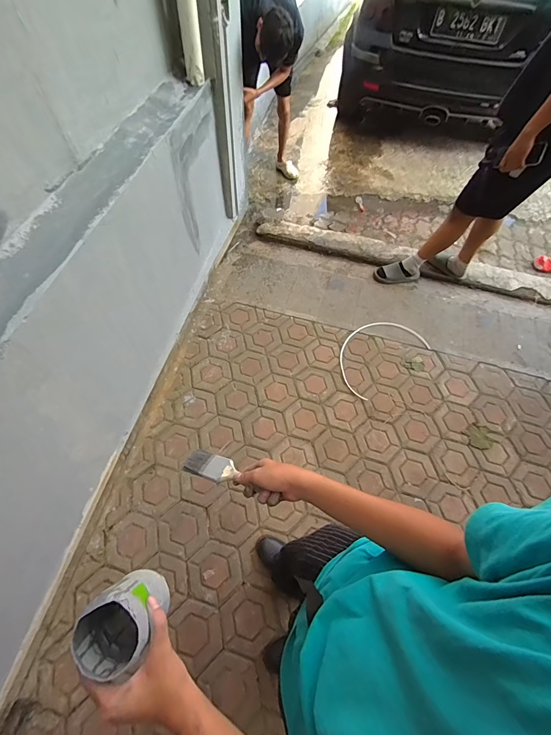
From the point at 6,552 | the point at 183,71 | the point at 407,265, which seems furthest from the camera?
the point at 407,265

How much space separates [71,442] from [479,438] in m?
1.731

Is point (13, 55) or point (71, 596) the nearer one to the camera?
point (13, 55)

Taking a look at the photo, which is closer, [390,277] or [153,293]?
[153,293]

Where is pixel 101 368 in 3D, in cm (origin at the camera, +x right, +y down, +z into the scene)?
(-61.6, 0.3, 119.8)

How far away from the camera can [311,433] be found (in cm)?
160.3

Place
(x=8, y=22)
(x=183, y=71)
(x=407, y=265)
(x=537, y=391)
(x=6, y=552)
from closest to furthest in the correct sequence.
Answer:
1. (x=8, y=22)
2. (x=6, y=552)
3. (x=183, y=71)
4. (x=537, y=391)
5. (x=407, y=265)

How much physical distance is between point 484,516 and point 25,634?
1476 millimetres

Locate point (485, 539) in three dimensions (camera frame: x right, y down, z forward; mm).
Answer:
(199, 162, 320)

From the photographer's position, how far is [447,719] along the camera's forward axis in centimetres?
22.6

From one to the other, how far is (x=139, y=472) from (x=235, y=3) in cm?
219.7

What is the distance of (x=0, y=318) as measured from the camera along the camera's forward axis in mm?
834

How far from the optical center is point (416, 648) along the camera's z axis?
285 mm

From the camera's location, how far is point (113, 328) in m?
1.228

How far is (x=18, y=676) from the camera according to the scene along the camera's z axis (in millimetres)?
1093

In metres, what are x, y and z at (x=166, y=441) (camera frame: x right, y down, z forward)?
(-0.502, 0.339, 1.559)

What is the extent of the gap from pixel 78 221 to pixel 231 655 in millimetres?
1529

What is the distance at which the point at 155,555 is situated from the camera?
134.0 centimetres

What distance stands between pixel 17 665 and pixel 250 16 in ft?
10.183

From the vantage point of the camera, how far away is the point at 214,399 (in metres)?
1.682

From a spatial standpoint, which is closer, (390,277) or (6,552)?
(6,552)

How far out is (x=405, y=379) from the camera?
177.5 cm

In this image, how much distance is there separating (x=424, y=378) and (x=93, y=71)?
6.107 feet
